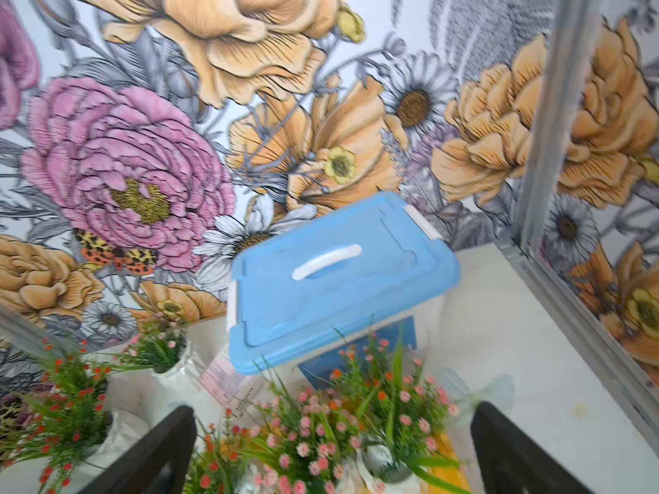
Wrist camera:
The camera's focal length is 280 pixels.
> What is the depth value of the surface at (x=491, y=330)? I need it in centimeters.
Maybe 46.3 cm.
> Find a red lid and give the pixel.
I'd need a view that shows the red lid, and this one doesn't.
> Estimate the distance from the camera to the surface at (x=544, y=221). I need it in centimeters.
Looks like 53.8 cm.
